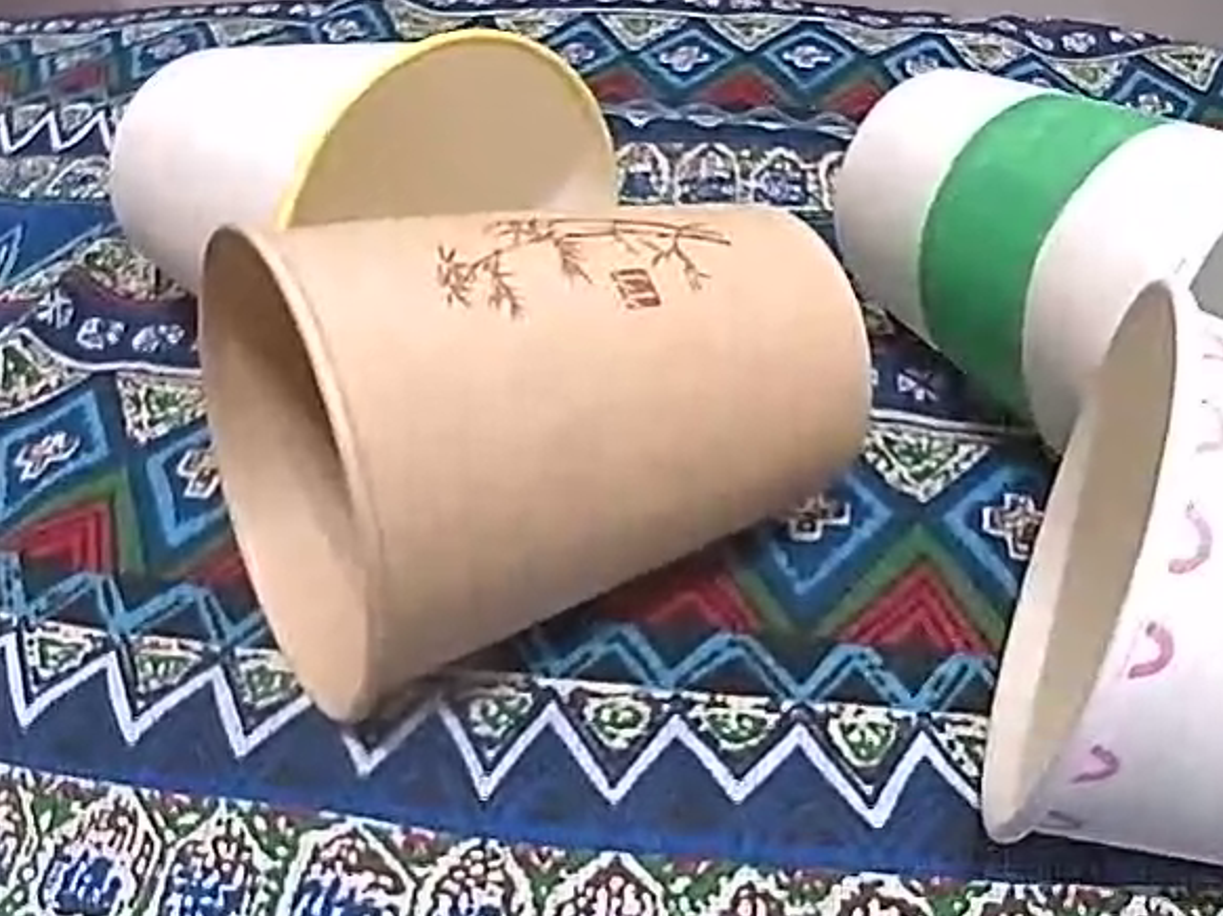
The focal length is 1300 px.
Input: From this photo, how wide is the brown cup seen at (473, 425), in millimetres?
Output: I'd put it at 55 millimeters.
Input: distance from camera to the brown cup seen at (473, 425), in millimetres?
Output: About 154 millimeters from the camera.
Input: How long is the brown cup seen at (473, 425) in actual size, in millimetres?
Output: Maybe 103 millimeters.
